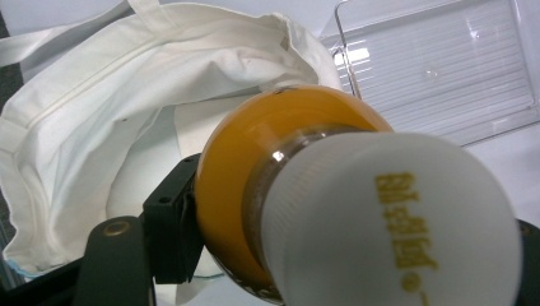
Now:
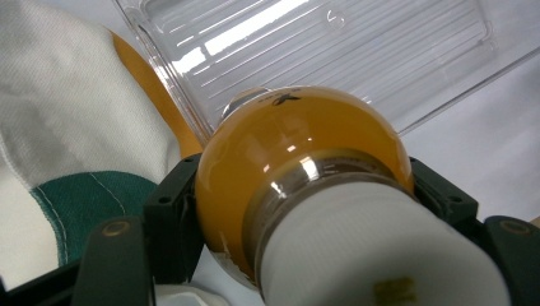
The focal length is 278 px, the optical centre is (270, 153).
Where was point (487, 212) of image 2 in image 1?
hidden
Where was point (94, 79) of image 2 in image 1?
[325, 71]
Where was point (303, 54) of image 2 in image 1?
[406, 90]
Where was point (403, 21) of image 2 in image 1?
[474, 83]
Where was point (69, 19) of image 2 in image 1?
[316, 41]
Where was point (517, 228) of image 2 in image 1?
on the gripper
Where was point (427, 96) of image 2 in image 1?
[484, 136]
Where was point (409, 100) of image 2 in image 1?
[471, 136]
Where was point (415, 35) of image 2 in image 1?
[482, 93]
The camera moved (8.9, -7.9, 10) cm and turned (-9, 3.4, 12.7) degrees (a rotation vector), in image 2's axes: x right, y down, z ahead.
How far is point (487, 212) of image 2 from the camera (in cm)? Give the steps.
In image 1: hidden, so can't triangulate
Depth ≈ 27.2 cm
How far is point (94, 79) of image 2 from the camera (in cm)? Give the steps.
In image 1: (325, 71)
Lens distortion: small
With the camera's turn undone = (325, 71) rotated by (9, -3.4, -12.7) degrees = (286, 13)
Disparity in x = 286 - 94 = 192 px
Pixels from centre = 286 - 270 = 16 px
Depth = (focal length × move right - pixels from centre × move ahead) / disparity = (278 × 8.9 - 16 × 10) / 192 = (2474.2 - 160) / 192 = 2314.2 / 192 = 12.1 cm
